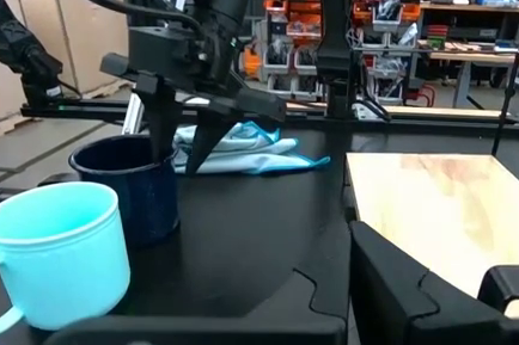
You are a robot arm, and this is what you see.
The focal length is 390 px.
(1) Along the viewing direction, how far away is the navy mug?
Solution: ~13.7 inches
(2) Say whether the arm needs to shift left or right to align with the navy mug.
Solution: left
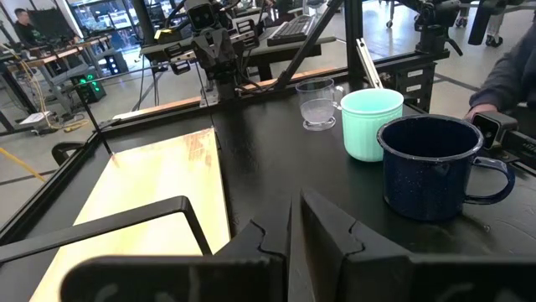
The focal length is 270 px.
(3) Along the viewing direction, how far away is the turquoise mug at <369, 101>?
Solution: ~16.7 inches
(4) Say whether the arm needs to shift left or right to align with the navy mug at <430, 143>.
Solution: right
